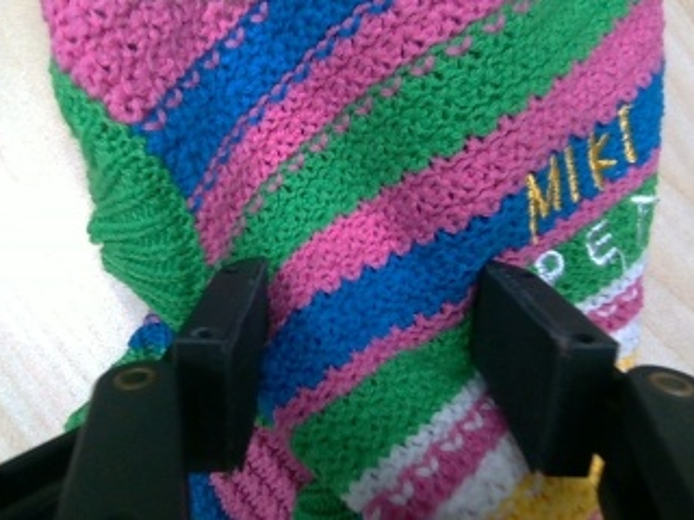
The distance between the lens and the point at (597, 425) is 7.2 centimetres.
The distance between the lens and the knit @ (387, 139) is 8.8 centimetres.
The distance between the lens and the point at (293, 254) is 9.1 centimetres.
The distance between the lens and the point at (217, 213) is 9.4 centimetres.
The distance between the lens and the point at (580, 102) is 8.8 centimetres.
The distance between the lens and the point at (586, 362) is 6.9 centimetres.
